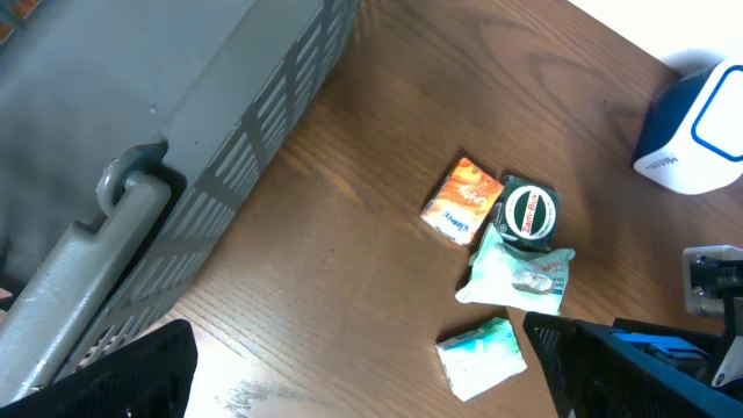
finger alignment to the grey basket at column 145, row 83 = Left 213 mm, up 25 mm.
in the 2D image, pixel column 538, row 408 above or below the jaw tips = Below.
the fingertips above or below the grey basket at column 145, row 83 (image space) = Below.
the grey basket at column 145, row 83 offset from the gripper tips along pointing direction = 292 mm.
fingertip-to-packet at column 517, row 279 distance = 305 mm.
